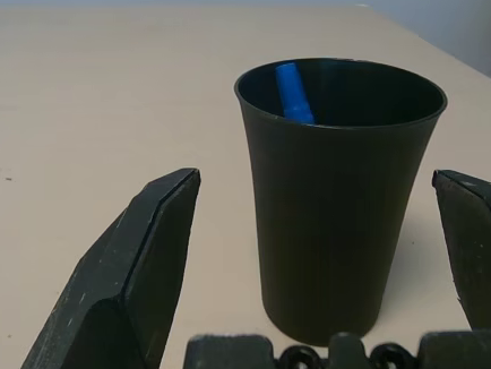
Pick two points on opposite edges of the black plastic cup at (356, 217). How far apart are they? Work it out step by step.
Actual size ~ 12.8 cm
Edge pixels: (335, 59), (371, 326)
Size in the image = sqrt((371 - 335)**2 + (326 - 59)**2) = 269 px
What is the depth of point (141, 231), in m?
0.090
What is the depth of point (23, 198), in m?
0.310
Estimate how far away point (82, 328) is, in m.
0.069
